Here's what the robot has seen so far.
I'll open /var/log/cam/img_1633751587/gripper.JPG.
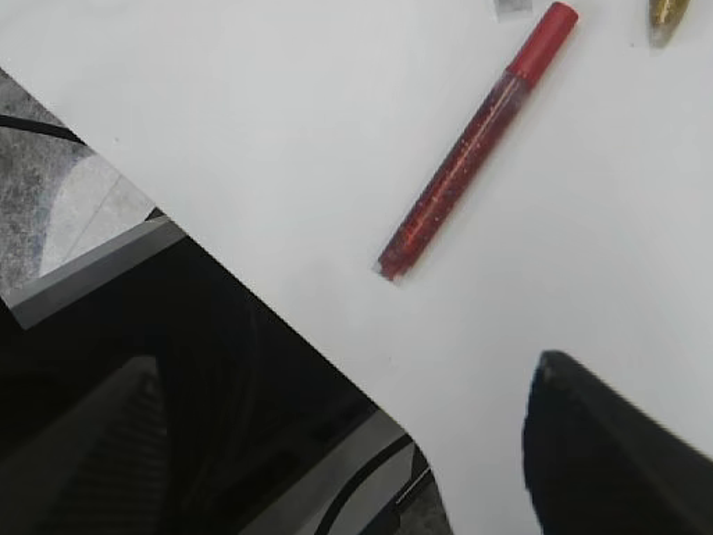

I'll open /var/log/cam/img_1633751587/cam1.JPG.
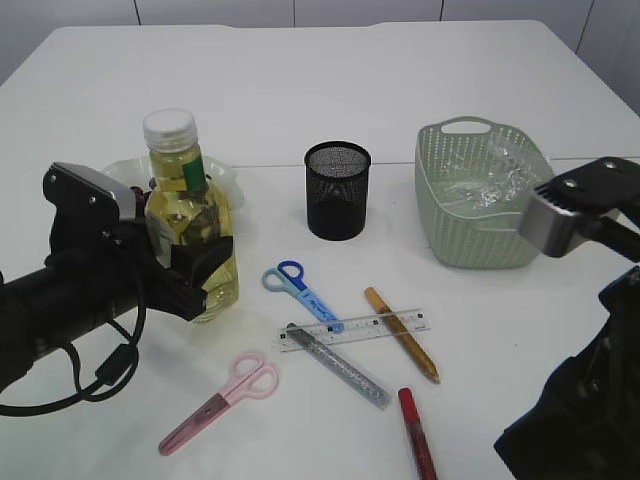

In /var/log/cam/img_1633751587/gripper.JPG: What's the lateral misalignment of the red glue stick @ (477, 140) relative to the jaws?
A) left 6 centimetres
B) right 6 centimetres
B

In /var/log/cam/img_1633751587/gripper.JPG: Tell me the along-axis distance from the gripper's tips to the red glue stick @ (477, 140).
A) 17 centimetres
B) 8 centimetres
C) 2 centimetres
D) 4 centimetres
A

